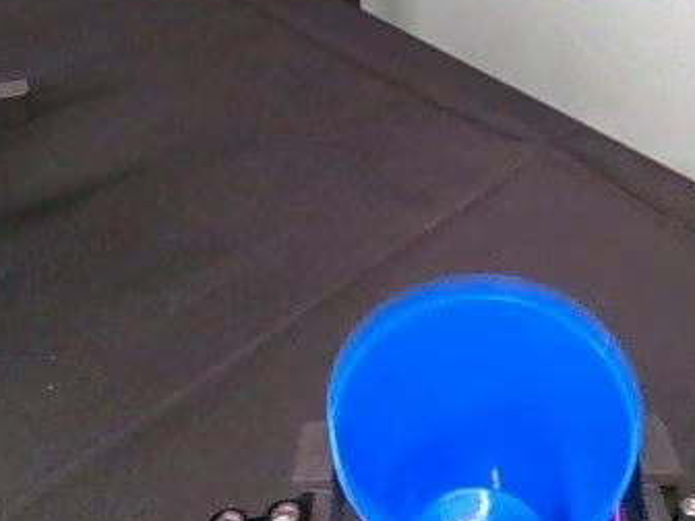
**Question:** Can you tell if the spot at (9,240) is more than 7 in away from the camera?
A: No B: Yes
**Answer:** B

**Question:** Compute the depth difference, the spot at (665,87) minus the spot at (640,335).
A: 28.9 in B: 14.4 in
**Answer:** B

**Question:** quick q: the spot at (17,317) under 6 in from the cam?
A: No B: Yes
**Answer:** A

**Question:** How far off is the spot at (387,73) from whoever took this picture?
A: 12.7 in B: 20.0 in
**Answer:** B

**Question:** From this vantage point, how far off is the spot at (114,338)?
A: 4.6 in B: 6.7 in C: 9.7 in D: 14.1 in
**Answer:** D

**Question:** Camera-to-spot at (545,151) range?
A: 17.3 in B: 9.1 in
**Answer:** A

